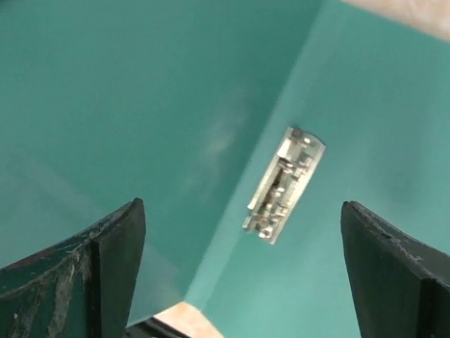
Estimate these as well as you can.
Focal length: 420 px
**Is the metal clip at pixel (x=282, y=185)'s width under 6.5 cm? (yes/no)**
yes

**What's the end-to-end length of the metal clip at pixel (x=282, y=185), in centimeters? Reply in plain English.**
I'd guess 10 cm.

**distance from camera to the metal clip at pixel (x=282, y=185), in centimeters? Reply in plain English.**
The camera is 36 cm from the metal clip at pixel (x=282, y=185).

